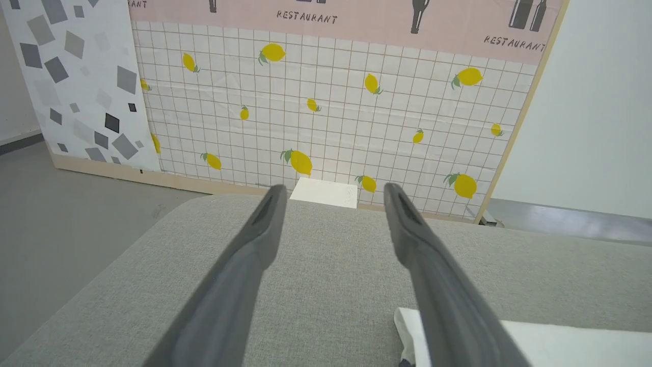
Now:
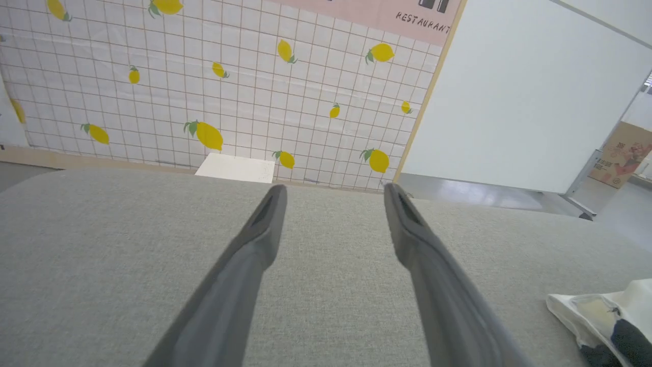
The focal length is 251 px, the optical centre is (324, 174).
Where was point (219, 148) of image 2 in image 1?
[308, 173]
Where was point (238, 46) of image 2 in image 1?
[329, 83]
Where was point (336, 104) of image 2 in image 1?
[420, 129]
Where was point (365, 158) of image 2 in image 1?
[450, 182]
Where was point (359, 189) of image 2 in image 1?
[443, 214]
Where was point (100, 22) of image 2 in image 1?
[221, 72]
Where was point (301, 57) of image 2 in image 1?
[387, 88]
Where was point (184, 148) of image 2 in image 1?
[279, 173]
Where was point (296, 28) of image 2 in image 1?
[383, 62]
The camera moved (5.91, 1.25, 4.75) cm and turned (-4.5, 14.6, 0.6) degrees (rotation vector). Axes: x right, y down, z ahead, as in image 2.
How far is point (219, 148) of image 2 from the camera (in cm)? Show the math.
Same point in image 1: (308, 173)
Lens distortion: small
Corrected for the turn = (308, 173) rotated by (4.5, -14.6, -0.6) degrees = (241, 153)
Shift in x = 241 − 219 = 22 px
Pixels from centre = 241 − 324 = -83 px
Depth = (focal length × move right − pixels from centre × move ahead) / shift = (251 × 5.91 − (-83) × 4.75) / 22 = (1483.41 − (-394.25)) / 22 = 1877.66 / 22 = 85.3 cm
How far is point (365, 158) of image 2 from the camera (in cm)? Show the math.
Same point in image 1: (450, 182)
Lens distortion: small
Corrected for the turn = (450, 182) rotated by (4.5, -14.6, -0.6) degrees = (378, 161)
Shift in x = 378 − 365 = 13 px
Pixels from centre = 378 − 324 = 54 px
Depth = (focal length × move right − pixels from centre × move ahead) / shift = (251 × 5.91 − 54 × 4.75) / 13 = (1483.41 − 256.5) / 13 = 1226.91 / 13 = 94.4 cm
